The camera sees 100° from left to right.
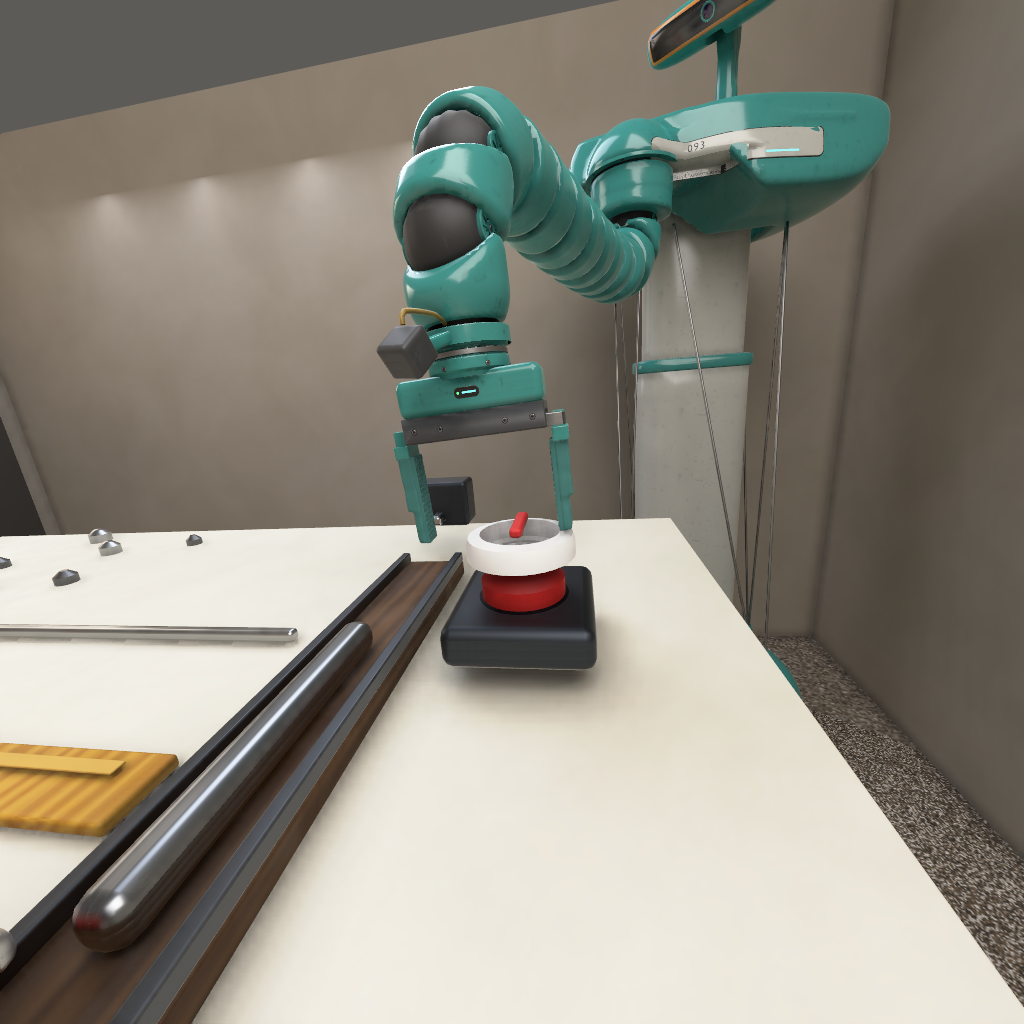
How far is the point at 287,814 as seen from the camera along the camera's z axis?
215 millimetres

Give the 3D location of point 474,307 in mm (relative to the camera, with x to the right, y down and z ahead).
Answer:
(-26, -140, 292)

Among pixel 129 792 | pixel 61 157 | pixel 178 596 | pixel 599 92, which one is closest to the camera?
pixel 129 792

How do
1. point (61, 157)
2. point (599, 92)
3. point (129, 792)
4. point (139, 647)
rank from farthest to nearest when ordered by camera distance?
point (61, 157) → point (599, 92) → point (139, 647) → point (129, 792)

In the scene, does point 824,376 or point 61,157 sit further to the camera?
point 61,157

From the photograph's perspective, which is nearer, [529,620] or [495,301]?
[495,301]

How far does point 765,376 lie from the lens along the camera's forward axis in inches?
54.91

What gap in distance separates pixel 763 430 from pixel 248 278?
6.216 ft

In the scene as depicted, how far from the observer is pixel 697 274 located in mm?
1009

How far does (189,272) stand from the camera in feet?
5.155

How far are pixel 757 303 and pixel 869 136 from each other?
586mm

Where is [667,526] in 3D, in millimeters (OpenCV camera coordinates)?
(245, 23, 674)

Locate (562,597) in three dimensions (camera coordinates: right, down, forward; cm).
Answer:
(4.2, 7.1, 35.5)

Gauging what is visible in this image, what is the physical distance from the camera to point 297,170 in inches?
56.10

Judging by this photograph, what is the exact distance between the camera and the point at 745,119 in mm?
746

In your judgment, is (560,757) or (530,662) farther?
(530,662)

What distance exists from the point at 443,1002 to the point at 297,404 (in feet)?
5.898

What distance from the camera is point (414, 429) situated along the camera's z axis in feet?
1.077

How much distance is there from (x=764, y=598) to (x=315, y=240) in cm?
206.4

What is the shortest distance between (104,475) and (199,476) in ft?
1.545

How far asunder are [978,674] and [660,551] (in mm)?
945

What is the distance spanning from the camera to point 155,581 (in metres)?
0.608

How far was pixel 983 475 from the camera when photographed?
909 millimetres
